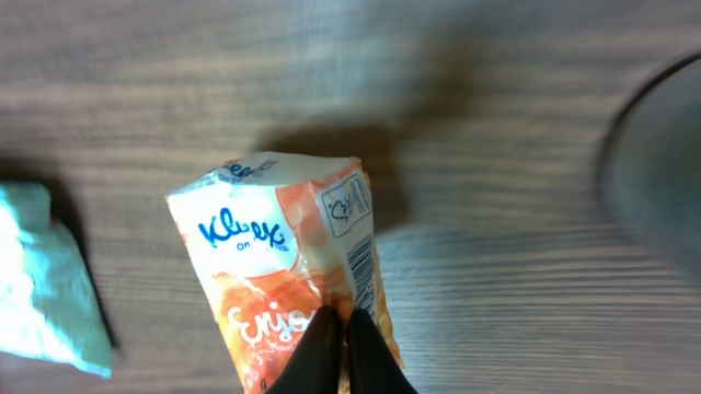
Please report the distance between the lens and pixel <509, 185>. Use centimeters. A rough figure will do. Close to 13 cm.
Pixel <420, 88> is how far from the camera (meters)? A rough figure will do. I'd say 0.12 m.
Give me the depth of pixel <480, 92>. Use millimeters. The depth is 117 mm.
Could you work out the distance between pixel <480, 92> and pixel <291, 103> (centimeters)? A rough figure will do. ~6 cm
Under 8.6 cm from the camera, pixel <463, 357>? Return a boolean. False
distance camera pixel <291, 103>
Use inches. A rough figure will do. Maybe 5 in.
